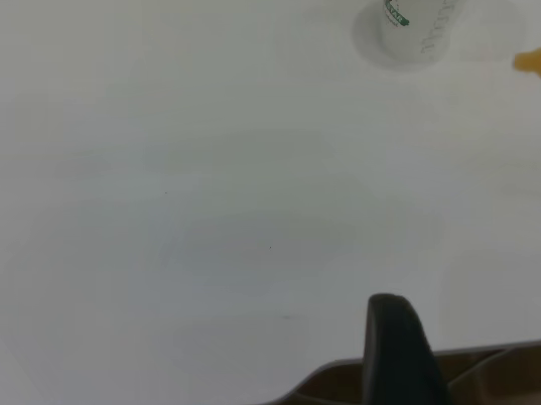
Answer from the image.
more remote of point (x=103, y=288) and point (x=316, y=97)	point (x=316, y=97)
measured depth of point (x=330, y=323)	481 millimetres
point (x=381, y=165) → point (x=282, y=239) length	112 millimetres
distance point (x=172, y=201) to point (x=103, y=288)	92 millimetres
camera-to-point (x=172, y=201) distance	528 millimetres
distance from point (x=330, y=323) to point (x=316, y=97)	214 millimetres
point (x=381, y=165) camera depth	543 millimetres
